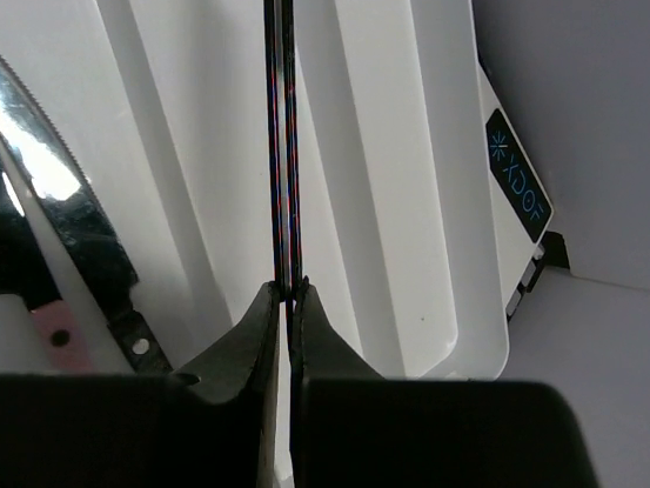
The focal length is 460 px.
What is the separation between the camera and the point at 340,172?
0.22 m

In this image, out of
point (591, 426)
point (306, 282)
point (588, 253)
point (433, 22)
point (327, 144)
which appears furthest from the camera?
point (588, 253)

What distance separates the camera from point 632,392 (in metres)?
0.31

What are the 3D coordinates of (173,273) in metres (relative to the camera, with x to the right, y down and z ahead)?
(-0.061, 0.012, 0.183)

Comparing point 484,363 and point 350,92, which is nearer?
point 350,92

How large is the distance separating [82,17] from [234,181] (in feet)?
0.26

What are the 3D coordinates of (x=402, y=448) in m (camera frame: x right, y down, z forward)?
(0.005, 0.014, 0.031)

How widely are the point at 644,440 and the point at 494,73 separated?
0.26m

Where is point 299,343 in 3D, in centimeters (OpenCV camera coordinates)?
(-0.5, 2.0, 9.4)

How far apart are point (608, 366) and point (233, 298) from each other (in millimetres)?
285

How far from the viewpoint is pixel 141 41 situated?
16.5 centimetres

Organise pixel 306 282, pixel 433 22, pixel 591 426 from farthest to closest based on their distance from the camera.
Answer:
pixel 591 426 > pixel 433 22 > pixel 306 282

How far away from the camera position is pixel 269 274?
210 millimetres

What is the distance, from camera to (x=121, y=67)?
0.16m

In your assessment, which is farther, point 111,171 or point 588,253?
point 588,253

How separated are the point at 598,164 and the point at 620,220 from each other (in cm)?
4.9

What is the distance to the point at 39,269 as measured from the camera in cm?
15.4

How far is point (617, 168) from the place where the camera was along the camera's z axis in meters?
0.30

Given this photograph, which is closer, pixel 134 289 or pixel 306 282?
pixel 306 282

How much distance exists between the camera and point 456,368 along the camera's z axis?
302 millimetres

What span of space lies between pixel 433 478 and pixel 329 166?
0.647 feet

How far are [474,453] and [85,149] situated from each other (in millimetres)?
165

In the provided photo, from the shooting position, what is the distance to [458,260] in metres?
0.28
